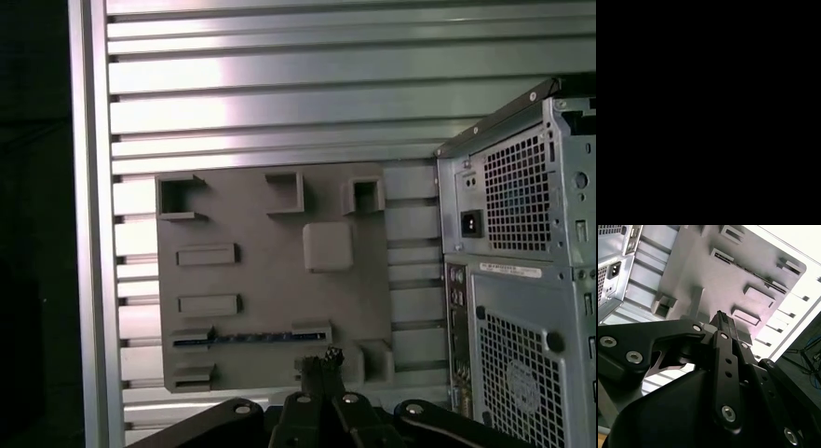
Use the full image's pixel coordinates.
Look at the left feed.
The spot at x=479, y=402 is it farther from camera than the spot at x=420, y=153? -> No
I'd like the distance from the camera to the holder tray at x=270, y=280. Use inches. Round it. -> 14in
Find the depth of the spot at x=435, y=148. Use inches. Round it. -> 14in
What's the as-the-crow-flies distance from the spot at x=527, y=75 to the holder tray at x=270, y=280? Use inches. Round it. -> 13in
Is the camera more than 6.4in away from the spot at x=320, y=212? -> Yes
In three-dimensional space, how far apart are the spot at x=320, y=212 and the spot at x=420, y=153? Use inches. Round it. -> 5in
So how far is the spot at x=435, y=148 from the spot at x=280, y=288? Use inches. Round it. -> 8in
